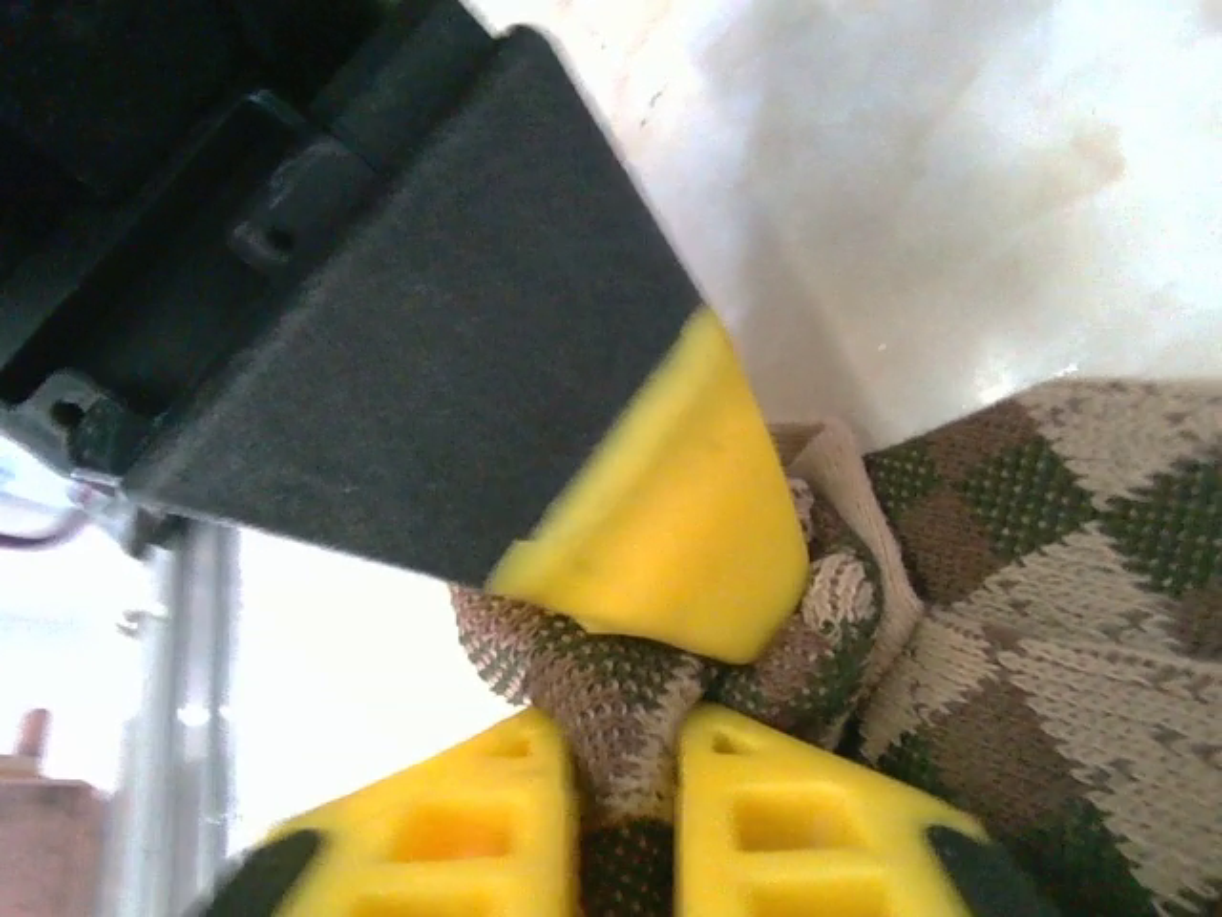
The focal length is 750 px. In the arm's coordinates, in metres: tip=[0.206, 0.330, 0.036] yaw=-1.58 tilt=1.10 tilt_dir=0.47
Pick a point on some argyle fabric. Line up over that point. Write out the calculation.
Argyle fabric: pixel (1003, 639)
Spot straight below the gripper: (736, 763)
Error right in the picture ≈ 0.044 m
Error up in the picture ≈ 0.009 m
Picture right, in the arm's axes = (cos(yaw), sin(yaw)) = (cos(-1.58), sin(-1.58)) = (-0.009, -1.000)
Picture up, in the arm's axes = (-sin(yaw), cos(yaw)) = (1.000, -0.009)
Move = error right * picture right + error up * picture up = 0.044 * (-0.009, -1.000) + 0.009 * (1.000, -0.009) = (0.009, -0.044) m
Target = tip + move = (0.206, 0.330) + (0.009, -0.044) = (0.215, 0.286) m
Length of the move = sqrt(0.009^2 + (-0.044)^2) = 0.045 m
Lined up already (within 0.02 m)? 0.045 >= 0.02, so no
